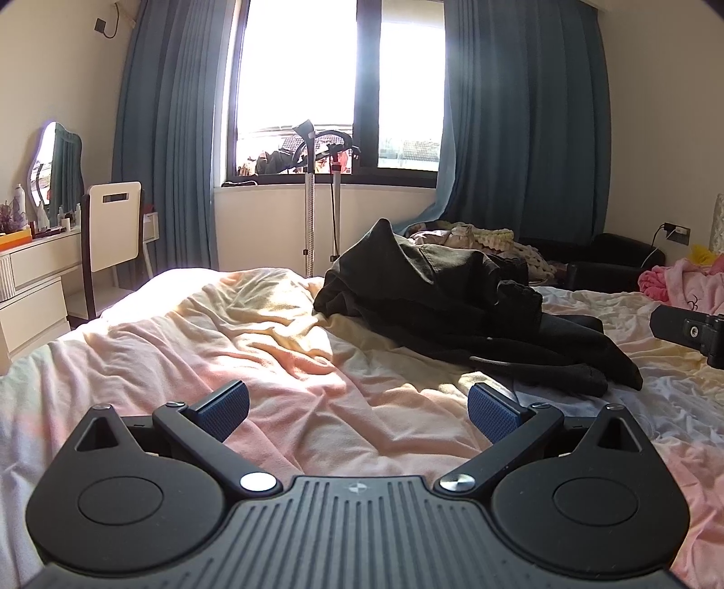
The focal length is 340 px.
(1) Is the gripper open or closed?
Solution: The gripper is open.
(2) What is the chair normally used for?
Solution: It is normally used for sitting on.
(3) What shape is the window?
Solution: The window is rectangular.
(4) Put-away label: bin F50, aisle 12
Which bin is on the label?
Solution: The label says bin F50.
(5) distance from camera to the point at <345, 29>? Answer in centimetres. Use a full sentence.
Solution: The z-distance from the camera to the point at <345, 29> is 158.0 centimetres.
